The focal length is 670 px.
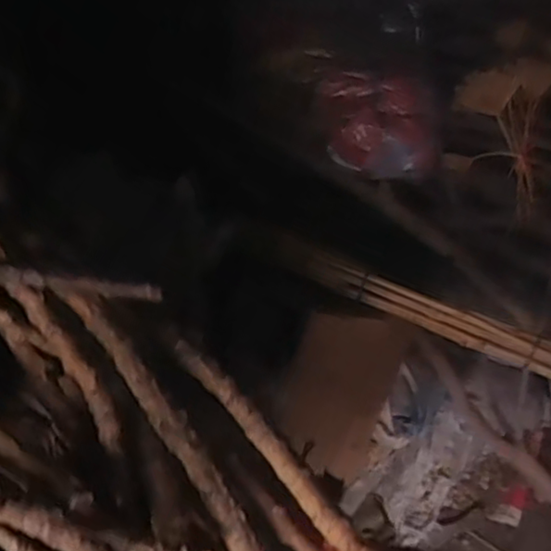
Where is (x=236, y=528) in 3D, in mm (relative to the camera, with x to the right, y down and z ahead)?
(-21, 136, 361)

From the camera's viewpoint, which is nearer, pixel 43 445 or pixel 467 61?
pixel 43 445

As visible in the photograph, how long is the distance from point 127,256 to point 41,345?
34.6 cm

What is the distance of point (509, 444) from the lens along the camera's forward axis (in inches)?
43.61

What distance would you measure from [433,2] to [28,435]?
3.418 feet

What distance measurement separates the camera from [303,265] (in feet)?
2.578

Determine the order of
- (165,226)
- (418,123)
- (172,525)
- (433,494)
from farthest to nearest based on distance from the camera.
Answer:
1. (433,494)
2. (418,123)
3. (165,226)
4. (172,525)

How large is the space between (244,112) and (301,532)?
2.319ft

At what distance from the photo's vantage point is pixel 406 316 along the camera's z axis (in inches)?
30.28

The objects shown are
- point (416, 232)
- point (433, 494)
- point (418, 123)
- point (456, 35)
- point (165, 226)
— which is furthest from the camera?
point (433, 494)

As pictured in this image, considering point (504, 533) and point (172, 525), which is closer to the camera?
point (172, 525)

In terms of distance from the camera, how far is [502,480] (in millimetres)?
1532

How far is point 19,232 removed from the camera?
365 mm

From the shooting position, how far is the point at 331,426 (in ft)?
2.955

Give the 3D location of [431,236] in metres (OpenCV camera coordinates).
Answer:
(0.246, -0.062, 1.039)

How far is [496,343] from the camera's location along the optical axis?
29.27 inches

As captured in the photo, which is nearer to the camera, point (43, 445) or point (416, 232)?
point (43, 445)

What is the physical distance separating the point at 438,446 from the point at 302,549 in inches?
41.00

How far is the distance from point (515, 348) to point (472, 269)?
0.336m

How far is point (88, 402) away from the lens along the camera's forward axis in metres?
0.366

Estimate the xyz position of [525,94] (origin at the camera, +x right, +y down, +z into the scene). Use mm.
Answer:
(383, -276, 996)

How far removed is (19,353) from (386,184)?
709mm

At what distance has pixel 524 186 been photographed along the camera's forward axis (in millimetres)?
1036
